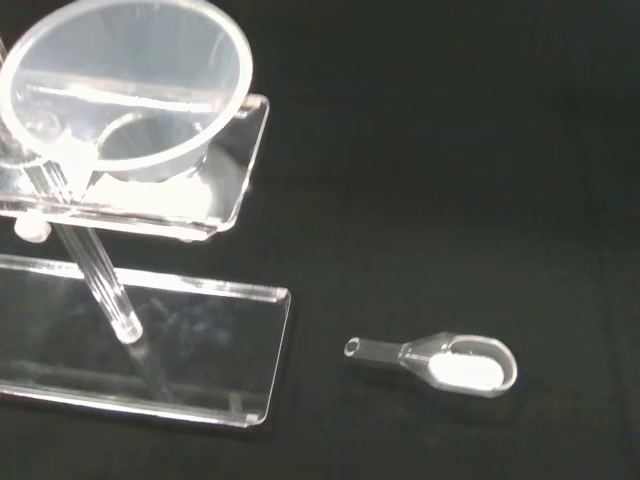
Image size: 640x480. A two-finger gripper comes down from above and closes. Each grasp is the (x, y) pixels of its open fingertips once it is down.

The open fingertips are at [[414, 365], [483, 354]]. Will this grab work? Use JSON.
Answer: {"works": false, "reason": "too_narrow"}

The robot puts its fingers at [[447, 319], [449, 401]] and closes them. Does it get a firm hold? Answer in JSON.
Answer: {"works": true}

